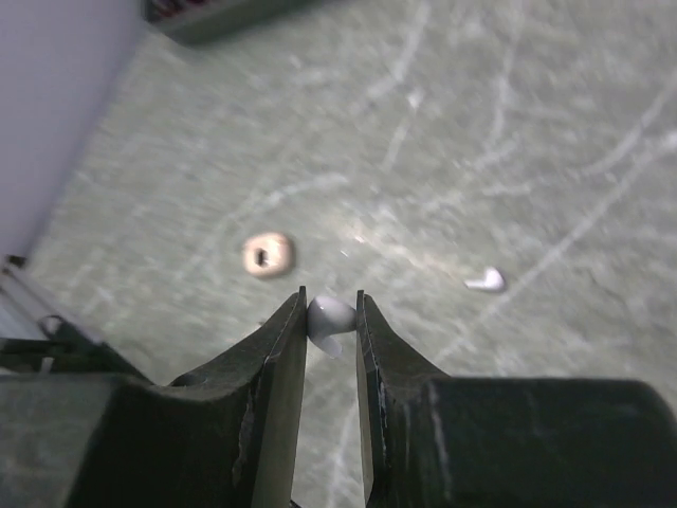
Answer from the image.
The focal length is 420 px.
Q1. Estimate how far from the lens pixel (165, 277) is.
[A] 527 mm
[B] 2272 mm
[C] 1094 mm
[D] 4718 mm
A1. A

Q2. the depth at pixel (501, 361)?
[A] 351 mm
[B] 246 mm
A2. A

Q3. What's the straight distance from pixel (419, 103) over to pixel (534, 372)?
[A] 59 mm
[B] 287 mm
[C] 629 mm
[D] 131 mm
A3. B

Q4. Say how far pixel (501, 361) is from pixel (408, 258).
[A] 124 mm
[B] 190 mm
[C] 293 mm
A4. A

Q5. How far away does pixel (419, 103) sit from the point where this was shot?
[A] 219 mm
[B] 441 mm
A5. B

